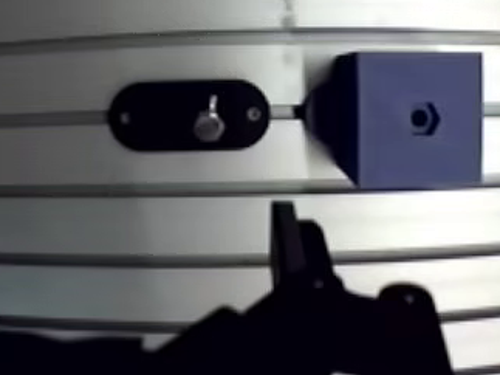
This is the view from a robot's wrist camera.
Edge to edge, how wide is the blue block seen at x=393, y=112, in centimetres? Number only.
7

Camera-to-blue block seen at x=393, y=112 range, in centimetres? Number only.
32

